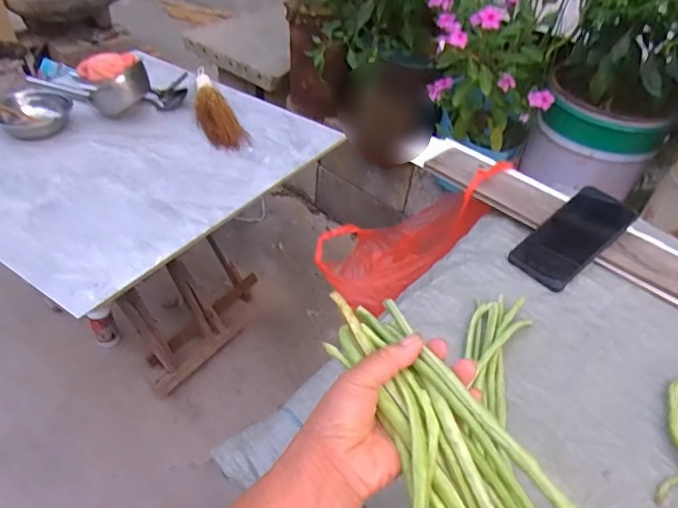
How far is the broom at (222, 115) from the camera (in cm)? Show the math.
Opposite edges: (197, 68), (247, 145)
Real span across the view ~ 23.7 cm
Span in the image = sqrt((247 - 197)**2 + (145 - 68)**2) = 92 px
Focal length ~ 510 px
Depth = focal length * real span / span in the image = 510 * 23.7 / 92 = 131.4 cm
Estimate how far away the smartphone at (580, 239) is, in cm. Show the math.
Opposite edges: (529, 276), (615, 198)
Real span across the view ~ 15.0 cm
Span in the image = sqrt((615 - 529)**2 + (276 - 198)**2) = 116 px
Depth = focal length * real span / span in the image = 510 * 15.0 / 116 = 65.9 cm
